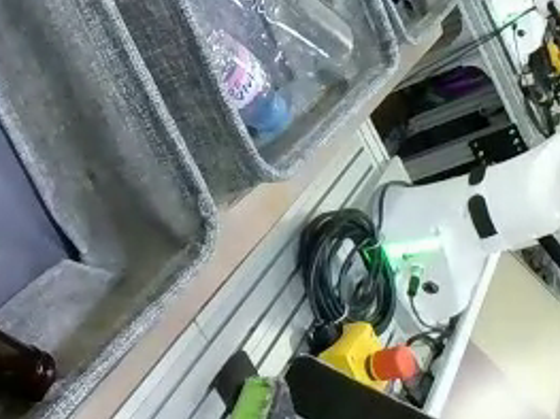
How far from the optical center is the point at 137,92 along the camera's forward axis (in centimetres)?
40.3

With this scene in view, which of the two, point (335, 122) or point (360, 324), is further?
point (360, 324)

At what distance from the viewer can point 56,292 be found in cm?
41.1

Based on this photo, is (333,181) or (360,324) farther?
(333,181)

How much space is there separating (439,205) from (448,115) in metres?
1.509

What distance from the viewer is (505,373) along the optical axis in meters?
1.095

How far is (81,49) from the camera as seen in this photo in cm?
40.4

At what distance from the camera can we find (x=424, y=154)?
236.2 centimetres

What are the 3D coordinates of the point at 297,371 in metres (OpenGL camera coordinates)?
(0.014, -0.149, -0.702)

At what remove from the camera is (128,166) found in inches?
16.67

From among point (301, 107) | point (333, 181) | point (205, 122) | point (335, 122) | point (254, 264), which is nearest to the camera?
point (205, 122)

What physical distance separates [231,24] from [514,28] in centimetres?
152.3

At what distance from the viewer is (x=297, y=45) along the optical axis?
2.107ft

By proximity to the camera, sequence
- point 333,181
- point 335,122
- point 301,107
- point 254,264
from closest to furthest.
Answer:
1. point 335,122
2. point 301,107
3. point 254,264
4. point 333,181

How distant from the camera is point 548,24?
2085 mm

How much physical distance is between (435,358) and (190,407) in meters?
0.477

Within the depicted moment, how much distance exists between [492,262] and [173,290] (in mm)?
924

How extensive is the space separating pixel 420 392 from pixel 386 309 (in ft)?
0.425

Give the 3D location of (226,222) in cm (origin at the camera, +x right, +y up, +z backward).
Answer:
(-3.9, -1.0, -56.6)

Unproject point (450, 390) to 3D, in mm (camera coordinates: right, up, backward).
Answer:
(221, -241, -983)

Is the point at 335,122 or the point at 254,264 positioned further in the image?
the point at 254,264

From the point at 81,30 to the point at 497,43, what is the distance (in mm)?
1673

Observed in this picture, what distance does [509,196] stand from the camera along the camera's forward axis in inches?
36.52
